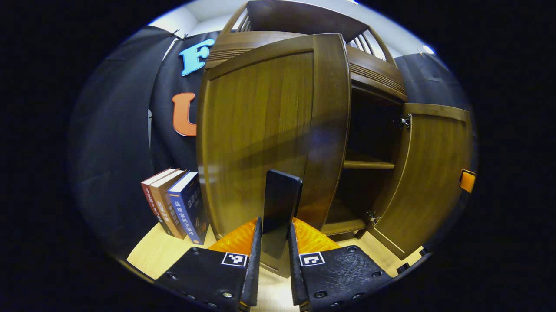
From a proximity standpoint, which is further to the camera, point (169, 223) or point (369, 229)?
point (369, 229)

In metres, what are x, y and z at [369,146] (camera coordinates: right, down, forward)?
(0.333, -0.044, 0.421)

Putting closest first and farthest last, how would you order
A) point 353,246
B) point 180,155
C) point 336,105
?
point 353,246 → point 336,105 → point 180,155

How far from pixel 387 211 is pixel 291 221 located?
41.1 cm

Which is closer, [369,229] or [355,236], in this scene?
[369,229]

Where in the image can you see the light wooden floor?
(152, 253)

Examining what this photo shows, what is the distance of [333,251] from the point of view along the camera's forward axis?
0.202 feet

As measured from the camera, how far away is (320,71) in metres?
0.123

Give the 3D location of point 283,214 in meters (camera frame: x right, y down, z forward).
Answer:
(0.005, 0.057, 0.115)

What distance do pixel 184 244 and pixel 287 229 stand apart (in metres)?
0.500

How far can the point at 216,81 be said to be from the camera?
209 mm

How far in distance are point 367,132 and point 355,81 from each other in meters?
0.268

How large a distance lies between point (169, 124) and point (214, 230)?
694 millimetres

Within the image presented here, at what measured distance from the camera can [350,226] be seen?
393mm

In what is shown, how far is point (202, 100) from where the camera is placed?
232 millimetres

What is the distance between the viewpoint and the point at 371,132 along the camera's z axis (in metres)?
0.406

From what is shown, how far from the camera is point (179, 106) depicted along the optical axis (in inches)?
23.58

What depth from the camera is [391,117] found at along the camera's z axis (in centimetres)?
30.1
